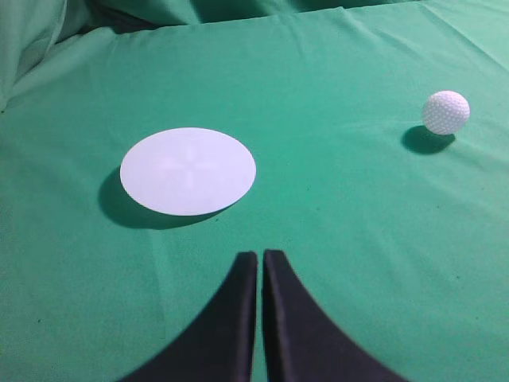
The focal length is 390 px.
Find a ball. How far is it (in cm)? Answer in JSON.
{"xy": [445, 111], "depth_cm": 33.0}
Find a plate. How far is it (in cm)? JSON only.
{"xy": [188, 170], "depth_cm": 32.2}
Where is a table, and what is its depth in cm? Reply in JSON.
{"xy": [343, 208], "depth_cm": 28.8}
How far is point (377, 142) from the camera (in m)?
0.346
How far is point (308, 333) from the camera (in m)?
0.075
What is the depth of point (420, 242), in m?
0.261
